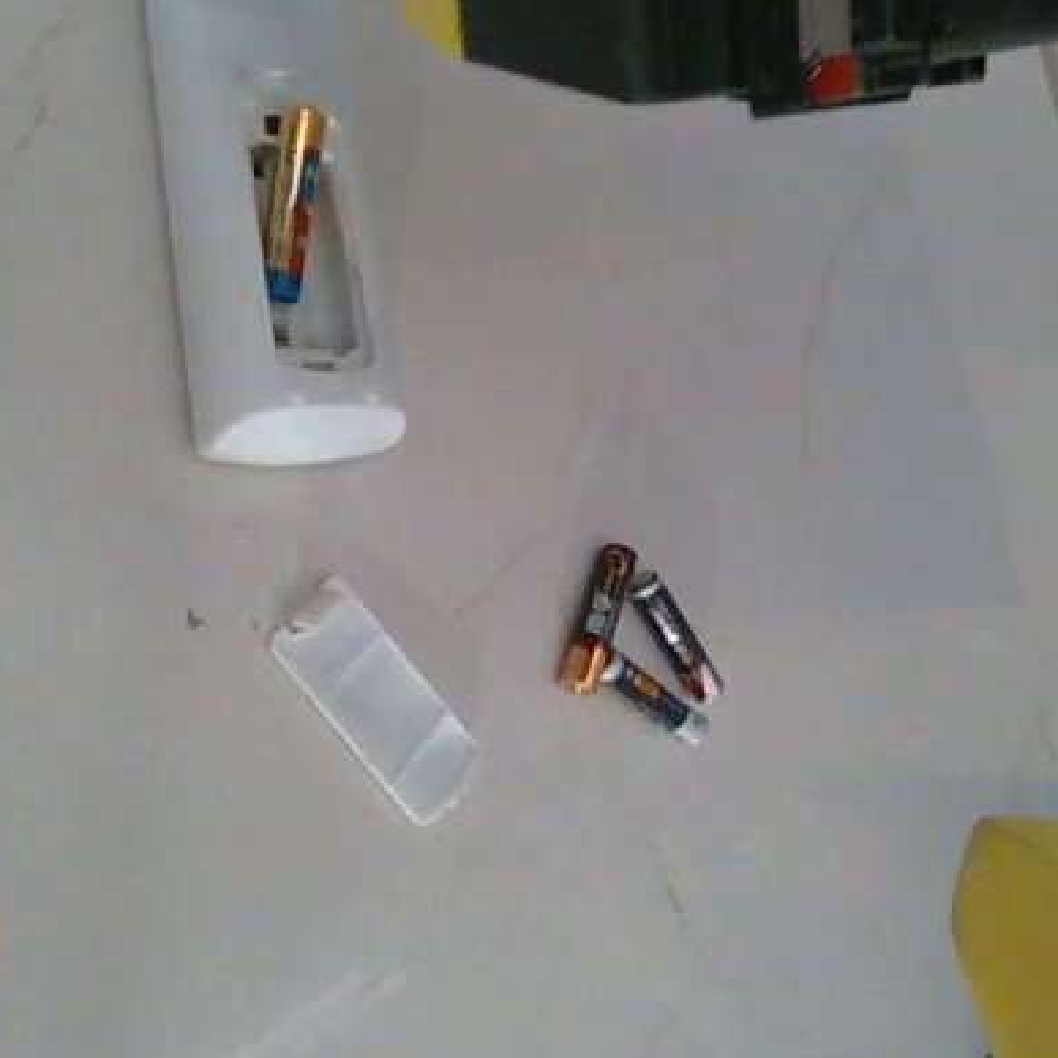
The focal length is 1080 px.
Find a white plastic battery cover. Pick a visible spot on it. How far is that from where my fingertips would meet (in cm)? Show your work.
Where the fingertips would meet: pixel (469, 874), depth ≈ 9.4 cm
White plastic battery cover: pixel (336, 653), depth ≈ 24.7 cm
Ahead = object depth − fingertip depth = 24.7 − 9.4 = 15.3 cm
Right of the fingertips ≈ -2.8 cm
Down from the fingertips ≈ 0.6 cm
Total distance = √(ahead² + right² + down²) = √(15.3² + (-2.8)² + 0.6²) = 15.6 cm
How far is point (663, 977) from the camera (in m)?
0.293
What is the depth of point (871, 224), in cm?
42.8
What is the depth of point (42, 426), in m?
0.215
